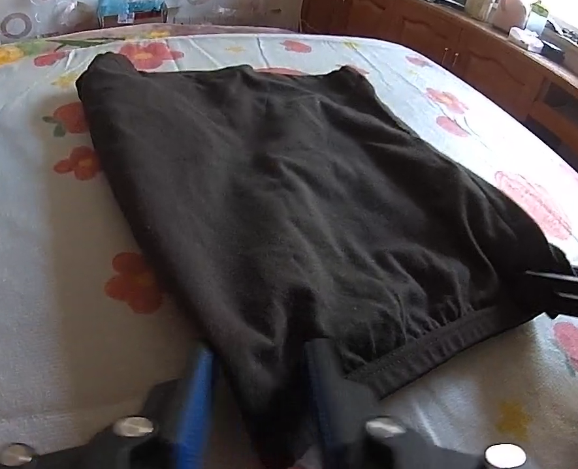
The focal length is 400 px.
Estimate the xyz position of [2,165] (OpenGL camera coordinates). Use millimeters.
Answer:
(-154, 40, -177)

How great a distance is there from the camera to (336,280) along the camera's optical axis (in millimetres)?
147

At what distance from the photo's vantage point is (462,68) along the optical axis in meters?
1.26

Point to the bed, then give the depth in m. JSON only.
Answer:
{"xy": [22, 338], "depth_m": 0.115}

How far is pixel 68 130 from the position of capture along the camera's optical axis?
0.687ft

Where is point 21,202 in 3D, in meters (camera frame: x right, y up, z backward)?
(-0.126, 0.017, -0.161)

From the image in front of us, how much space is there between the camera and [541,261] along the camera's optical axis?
6.33 inches

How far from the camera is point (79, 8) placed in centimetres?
142.3

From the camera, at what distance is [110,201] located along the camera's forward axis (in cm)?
17.2

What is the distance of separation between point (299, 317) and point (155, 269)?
5.7 cm

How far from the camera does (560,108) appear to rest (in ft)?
3.31

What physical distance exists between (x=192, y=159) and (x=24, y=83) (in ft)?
0.63

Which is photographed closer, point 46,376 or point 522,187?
point 46,376

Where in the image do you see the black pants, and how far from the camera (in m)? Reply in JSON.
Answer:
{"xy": [283, 195], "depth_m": 0.175}

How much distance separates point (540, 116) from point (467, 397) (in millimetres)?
1244

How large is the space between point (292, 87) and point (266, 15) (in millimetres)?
1889

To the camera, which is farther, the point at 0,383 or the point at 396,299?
the point at 396,299

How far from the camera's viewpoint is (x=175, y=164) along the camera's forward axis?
0.585ft

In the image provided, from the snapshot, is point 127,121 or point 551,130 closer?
point 127,121
